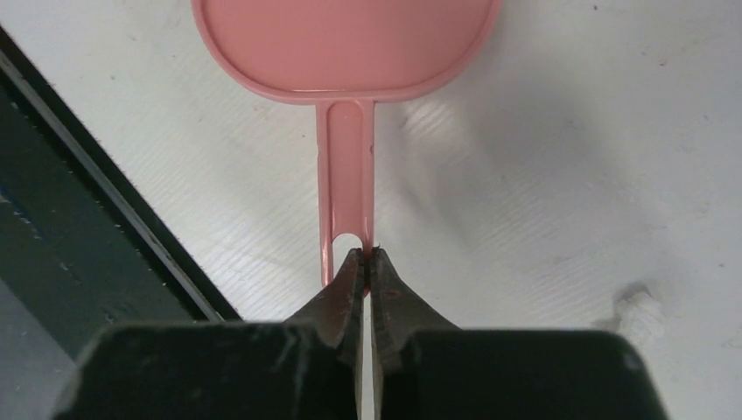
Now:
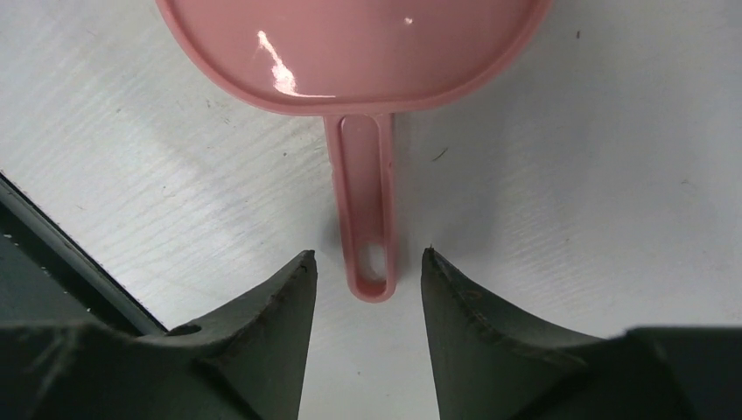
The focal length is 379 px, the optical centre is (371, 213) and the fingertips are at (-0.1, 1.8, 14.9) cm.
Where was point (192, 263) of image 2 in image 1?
[241, 229]
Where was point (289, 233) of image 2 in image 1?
[308, 195]
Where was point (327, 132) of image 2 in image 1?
[318, 118]
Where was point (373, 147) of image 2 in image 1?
[356, 133]
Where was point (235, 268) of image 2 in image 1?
[270, 231]
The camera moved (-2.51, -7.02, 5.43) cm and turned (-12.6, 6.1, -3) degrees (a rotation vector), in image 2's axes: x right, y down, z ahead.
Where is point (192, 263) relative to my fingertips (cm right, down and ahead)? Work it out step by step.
Same point in image 1: (241, 229)
Lens distortion: small
Corrected for the turn = (241, 229) rotated by (12.6, -6.1, 3) degrees = (193, 135)
Shift in y = 135 - 263 = -128 px
Pixels from centre = 135 - 213 = -78 px
Depth = (focal length × move down - pixels from centre × move ahead) / shift = (379 × (-7.02) - (-78) × 5.43) / (-128) = (-2660.58 - (-423.54)) / (-128) = -2237.04 / (-128) = 17.5 cm
Right of the camera = (x - centre x) × depth / focal length = (192 - 371) × 17.5 / 379 = -8.3 cm
Down from the camera = (y - centre y) × depth / focal length = (263 - 213) × 17.5 / 379 = 2.3 cm
Offset = (right, down, depth) - fingertips = (-8.3, 2.3, 17.5) - (-0.1, 1.8, 14.9) = (-8.2, 0.5, 2.6) cm
Between the fingers? no
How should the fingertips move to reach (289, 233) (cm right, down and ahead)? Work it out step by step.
Same point in image 1: (308, 195)
Lens distortion: small
Corrected for the turn = (308, 195) rotated by (12.6, -6.1, 3) degrees = (266, 103)
Shift in y = 103 - 233 = -130 px
Pixels from centre = 103 - 213 = -110 px
Depth = (focal length × move down - pixels from centre × move ahead) / shift = (379 × (-7.02) - (-110) × 5.43) / (-130) = (-2660.58 - (-597.3)) / (-130) = -2063.28 / (-130) = 15.9 cm
Right of the camera = (x - centre x) × depth / focal length = (289 - 371) × 15.9 / 379 = -3.4 cm
Down from the camera = (y - centre y) × depth / focal length = (233 - 213) × 15.9 / 379 = 0.8 cm
Offset = (right, down, depth) - fingertips = (-3.4, 0.8, 15.9) - (-0.1, 1.8, 14.9) = (-3.3, -1.0, 1.0) cm
Between the fingers? maybe
